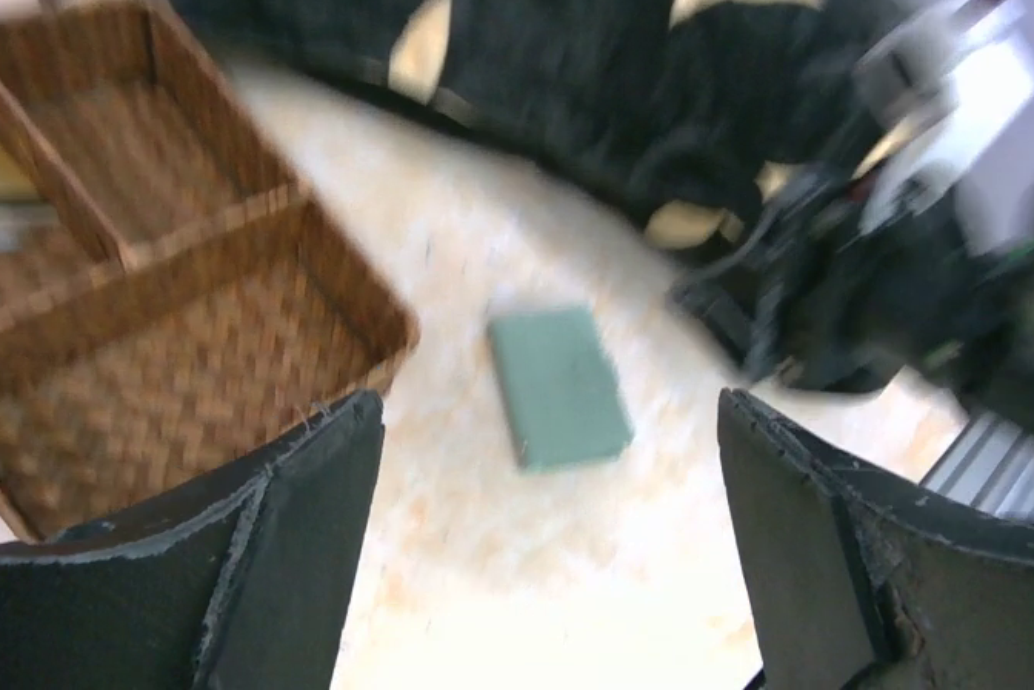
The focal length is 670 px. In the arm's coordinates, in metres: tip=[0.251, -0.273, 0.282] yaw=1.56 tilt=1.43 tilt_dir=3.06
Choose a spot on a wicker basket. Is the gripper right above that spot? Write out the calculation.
Wicker basket: pixel (108, 355)
Spot straight below the gripper: (352, 590)
Offset right in the image ≈ -0.146 m
Offset up in the image ≈ 0.106 m
Image right, in the arm's axes = (cos(yaw), sin(yaw)) = (cos(1.56), sin(1.56)) = (0.011, 1.000)
Image up, in the arm's axes = (-sin(yaw), cos(yaw)) = (-1.000, 0.011)
Move = offset right × image right + offset up × image up = -0.146 × (0.011, 1.000) + 0.106 × (-1.000, 0.011) = (-0.108, -0.145) m
Target = tip + move = (0.251, -0.273) + (-0.108, -0.145) = (0.143, -0.418) m
Distance to move = √((-0.108)² + (-0.145)²) = 0.181 m
Lined up (within 0.02 m)? 0.181 ≥ 0.02, so no
